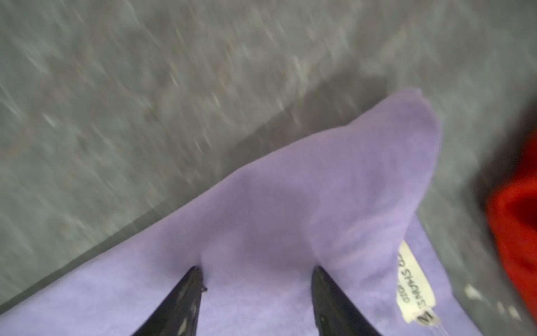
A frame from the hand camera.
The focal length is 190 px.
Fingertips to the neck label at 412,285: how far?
I'd put it at 7.9 cm.
